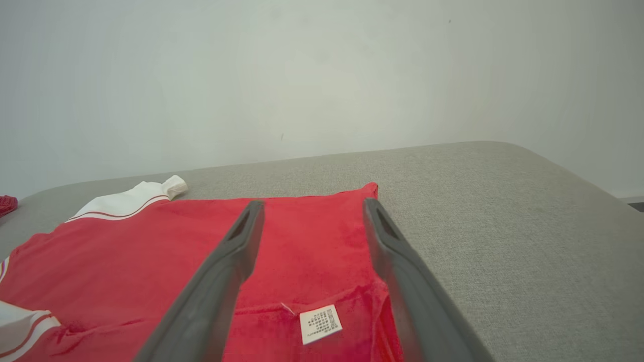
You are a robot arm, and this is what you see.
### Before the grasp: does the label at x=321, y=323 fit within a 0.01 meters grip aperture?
No

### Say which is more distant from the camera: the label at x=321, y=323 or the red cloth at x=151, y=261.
The red cloth

